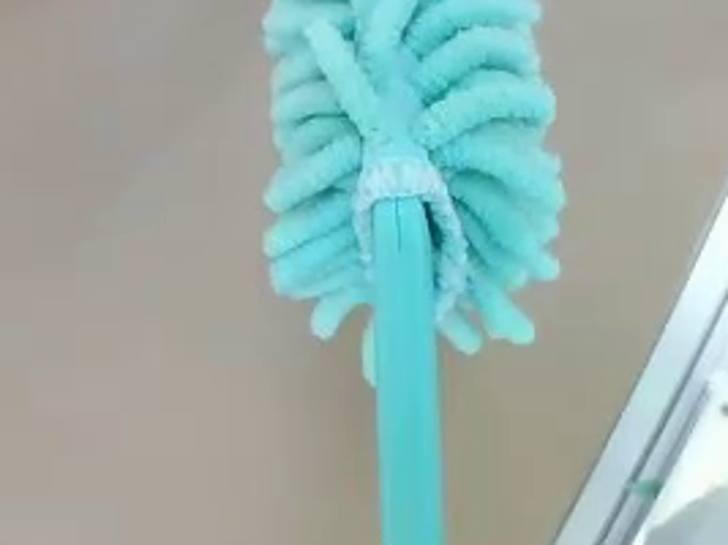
How far are the surface at column 399, row 132 and the surface at column 312, row 205 from each other (mm)? Return JSON.
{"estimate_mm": 23}

Is the surface at column 312, row 205 at less than 130 millimetres from the camera? Return JSON.
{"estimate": false}

Which has the larger distance to the camera, the surface at column 464, row 42 or the surface at column 614, row 467? Return JSON.
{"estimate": "surface at column 614, row 467"}

Taking 200 millimetres as the threshold, is the surface at column 639, row 254 beyond it from the camera? Return JSON.
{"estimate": true}

Who's farther from the camera here, the surface at column 399, row 132 or the surface at column 361, row 472? Return JSON.
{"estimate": "surface at column 361, row 472"}

